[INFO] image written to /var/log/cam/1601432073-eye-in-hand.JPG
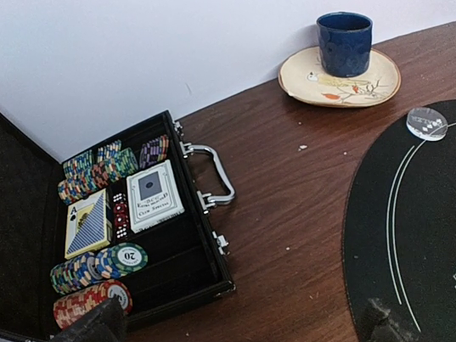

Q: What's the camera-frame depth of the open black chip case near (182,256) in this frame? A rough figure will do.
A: 284 mm
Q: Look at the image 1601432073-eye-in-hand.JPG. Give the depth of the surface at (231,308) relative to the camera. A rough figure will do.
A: 247 mm
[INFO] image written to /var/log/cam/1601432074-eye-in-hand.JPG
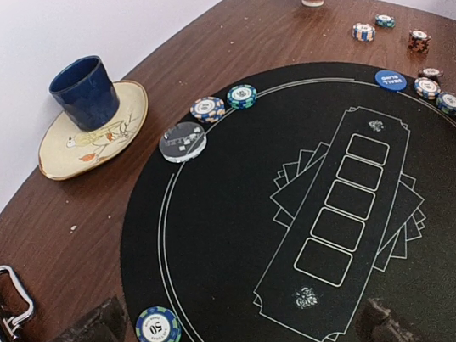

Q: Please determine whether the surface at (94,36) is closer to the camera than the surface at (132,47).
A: yes
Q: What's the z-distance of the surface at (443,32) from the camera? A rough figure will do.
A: 425 mm
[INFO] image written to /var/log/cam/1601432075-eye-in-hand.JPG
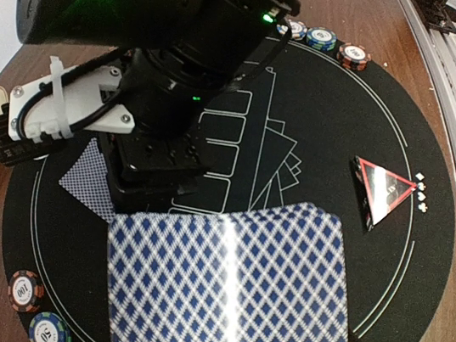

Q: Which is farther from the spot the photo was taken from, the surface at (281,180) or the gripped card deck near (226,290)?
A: the surface at (281,180)
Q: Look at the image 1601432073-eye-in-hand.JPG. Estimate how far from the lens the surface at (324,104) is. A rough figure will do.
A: 376 mm
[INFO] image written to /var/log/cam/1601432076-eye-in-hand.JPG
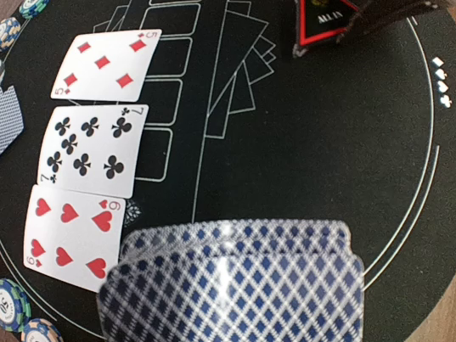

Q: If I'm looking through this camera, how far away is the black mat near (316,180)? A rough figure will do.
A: 153 mm
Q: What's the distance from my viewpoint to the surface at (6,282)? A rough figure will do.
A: 157 mm
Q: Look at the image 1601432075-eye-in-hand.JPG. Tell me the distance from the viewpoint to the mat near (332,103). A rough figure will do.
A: 282 mm
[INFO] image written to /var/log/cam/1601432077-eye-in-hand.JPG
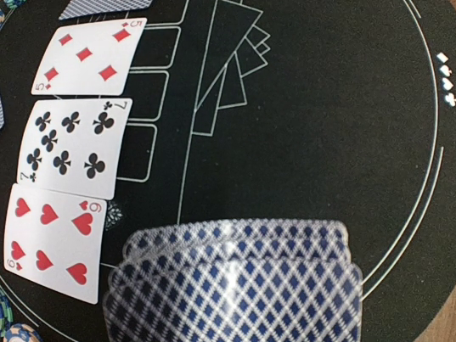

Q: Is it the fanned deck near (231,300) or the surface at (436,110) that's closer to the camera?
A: the fanned deck near (231,300)
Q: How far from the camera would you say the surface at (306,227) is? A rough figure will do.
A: 59 mm
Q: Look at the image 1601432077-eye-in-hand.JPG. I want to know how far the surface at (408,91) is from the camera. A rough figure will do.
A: 145 mm
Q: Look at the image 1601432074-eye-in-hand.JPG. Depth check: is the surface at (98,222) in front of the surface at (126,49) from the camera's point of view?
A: yes
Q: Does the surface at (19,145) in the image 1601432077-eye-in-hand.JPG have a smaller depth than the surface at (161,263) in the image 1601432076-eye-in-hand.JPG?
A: no
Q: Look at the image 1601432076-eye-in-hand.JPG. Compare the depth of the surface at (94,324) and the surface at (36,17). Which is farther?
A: the surface at (36,17)
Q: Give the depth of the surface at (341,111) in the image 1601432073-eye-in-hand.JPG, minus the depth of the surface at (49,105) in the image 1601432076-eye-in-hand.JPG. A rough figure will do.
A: 192 mm
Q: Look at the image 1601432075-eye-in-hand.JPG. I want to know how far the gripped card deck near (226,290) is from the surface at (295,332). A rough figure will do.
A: 22 mm
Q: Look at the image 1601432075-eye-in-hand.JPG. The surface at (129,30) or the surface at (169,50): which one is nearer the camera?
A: the surface at (129,30)
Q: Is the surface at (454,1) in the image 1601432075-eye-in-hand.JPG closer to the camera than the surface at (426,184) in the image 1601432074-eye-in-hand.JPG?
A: no
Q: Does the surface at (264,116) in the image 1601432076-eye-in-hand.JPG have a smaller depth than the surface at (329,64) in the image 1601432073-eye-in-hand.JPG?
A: yes
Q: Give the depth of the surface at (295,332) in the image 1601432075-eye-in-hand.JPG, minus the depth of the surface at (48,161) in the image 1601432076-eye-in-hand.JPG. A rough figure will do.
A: -117 mm
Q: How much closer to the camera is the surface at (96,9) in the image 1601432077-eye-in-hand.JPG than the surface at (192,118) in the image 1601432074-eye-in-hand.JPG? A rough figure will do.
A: 197 mm
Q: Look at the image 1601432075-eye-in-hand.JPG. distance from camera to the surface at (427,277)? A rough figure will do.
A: 188 mm
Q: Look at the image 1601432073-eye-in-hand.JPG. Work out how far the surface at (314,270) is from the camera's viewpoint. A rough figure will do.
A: 252 mm
